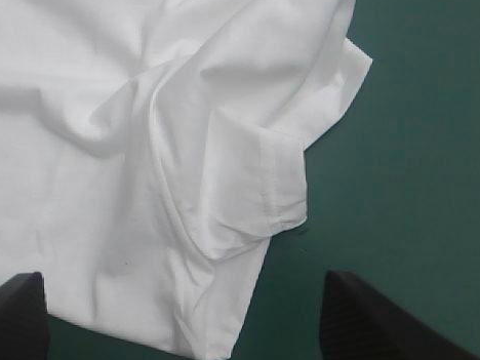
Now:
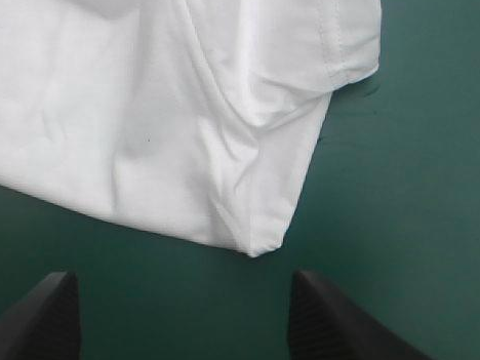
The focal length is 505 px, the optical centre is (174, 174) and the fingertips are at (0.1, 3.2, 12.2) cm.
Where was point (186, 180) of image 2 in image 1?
[155, 298]
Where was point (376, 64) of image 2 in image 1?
[304, 217]
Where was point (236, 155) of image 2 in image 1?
[196, 280]
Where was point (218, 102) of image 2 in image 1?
[184, 239]
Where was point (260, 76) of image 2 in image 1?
[217, 220]
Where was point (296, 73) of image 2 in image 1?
[245, 221]
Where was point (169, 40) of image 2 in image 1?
[148, 191]
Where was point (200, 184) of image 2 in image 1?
[166, 302]
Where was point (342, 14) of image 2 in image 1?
[278, 184]
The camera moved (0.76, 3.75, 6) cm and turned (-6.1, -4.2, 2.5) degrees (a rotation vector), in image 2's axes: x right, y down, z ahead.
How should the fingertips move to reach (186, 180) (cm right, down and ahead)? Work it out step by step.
In image 1: (155, 298)
Lens distortion: small
Corrected for the turn = (155, 298) rotated by (6.1, 4.2, -2.5) degrees = (196, 242)
Parallax in y = 242 - 180 = 62 px
Pixels from centre = 242 - 174 = 68 px
Depth = (focal length * move down - pixels from centre * move ahead) / parallax = (505 * 3.75 - 68 * 6) / 62 = (1893.75 - 408) / 62 = 1485.75 / 62 = 24.0 cm
Right of the camera = (x - centre x) * depth / focal length = (186 - 174) * 24.0 / 505 = 0.6 cm
Down from the camera = (y - centre y) * depth / focal length = (180 - 174) * 24.0 / 505 = 0.3 cm
From the fingertips = (right, down, depth) - fingertips = (0.6, 0.3, 24.0) - (0.1, 3.2, 12.2) = (0.5, -2.9, 11.8) cm
Would the fingertips close on that exact spot? no
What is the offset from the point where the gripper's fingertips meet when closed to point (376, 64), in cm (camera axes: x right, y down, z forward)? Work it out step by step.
In image 1: (304, 217)
Lens distortion: small
Corrected for the turn = (304, 217) rotated by (6.1, 4.2, -2.5) degrees = (345, 157)
Parallax in y = 157 - 64 = 93 px
Pixels from centre = 157 - 174 = -17 px
Depth = (focal length * move down - pixels from centre * move ahead) / parallax = (505 * 3.75 - (-17) * 6) / 93 = (1893.75 - (-102)) / 93 = 1995.75 / 93 = 21.5 cm
Right of the camera = (x - centre x) * depth / focal length = (376 - 174) * 21.5 / 505 = 8.6 cm
Down from the camera = (y - centre y) * depth / focal length = (64 - 174) * 21.5 / 505 = -4.7 cm
From the fingertips = (right, down, depth) - fingertips = (8.6, -4.7, 21.5) - (0.1, 3.2, 12.2) = (8.5, -7.9, 9.3) cm
Would the fingertips close on that exact spot? no
